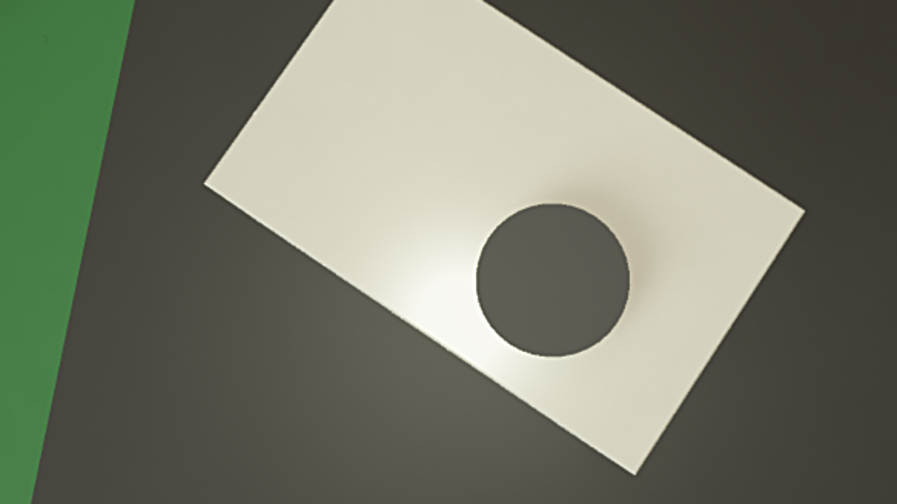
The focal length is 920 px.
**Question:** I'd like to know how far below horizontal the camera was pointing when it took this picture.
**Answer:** About 84 deg.

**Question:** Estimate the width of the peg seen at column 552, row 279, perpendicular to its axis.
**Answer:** About 3.7 cm.

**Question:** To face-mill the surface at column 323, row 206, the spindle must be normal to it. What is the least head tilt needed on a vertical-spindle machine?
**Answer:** About 0 deg.

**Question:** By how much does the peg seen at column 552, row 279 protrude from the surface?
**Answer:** About 0.7 cm.

